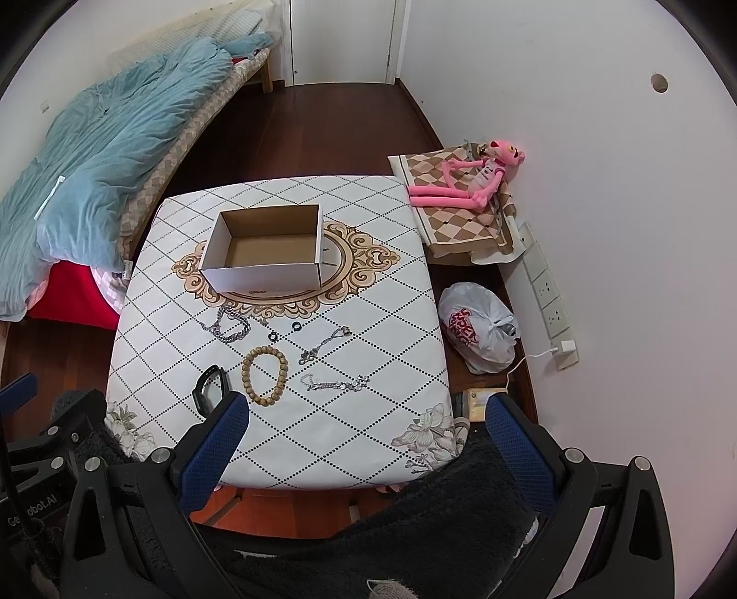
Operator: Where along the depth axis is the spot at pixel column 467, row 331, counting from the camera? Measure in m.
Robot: I'd say 0.721 meters.
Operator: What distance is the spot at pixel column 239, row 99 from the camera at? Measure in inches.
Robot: That's 65.8 inches.
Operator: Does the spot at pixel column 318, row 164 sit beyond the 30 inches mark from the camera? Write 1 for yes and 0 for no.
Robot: 1
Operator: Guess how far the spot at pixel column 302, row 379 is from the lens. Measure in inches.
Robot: Approximately 14.8 inches.
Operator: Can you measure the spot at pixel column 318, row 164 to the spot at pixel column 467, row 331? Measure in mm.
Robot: Looks like 1075 millimeters.
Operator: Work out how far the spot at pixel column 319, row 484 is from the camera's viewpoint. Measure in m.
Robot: The camera is 0.318 meters from the spot at pixel column 319, row 484.
